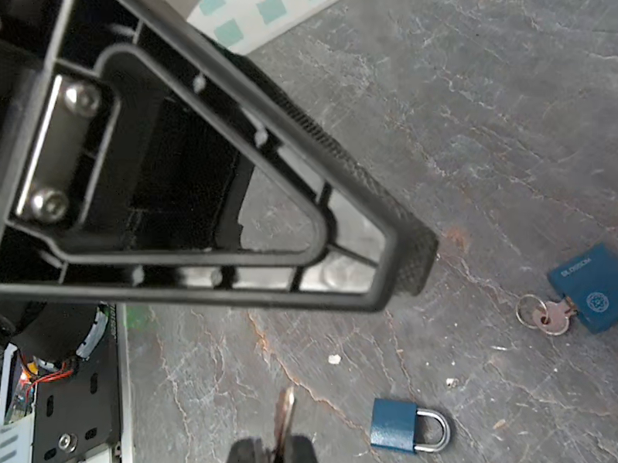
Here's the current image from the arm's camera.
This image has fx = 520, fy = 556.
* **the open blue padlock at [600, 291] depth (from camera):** 30.0 cm
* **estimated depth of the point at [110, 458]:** 37.1 cm
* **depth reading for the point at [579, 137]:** 36.5 cm
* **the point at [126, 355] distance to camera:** 41.1 cm
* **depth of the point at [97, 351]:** 41.0 cm
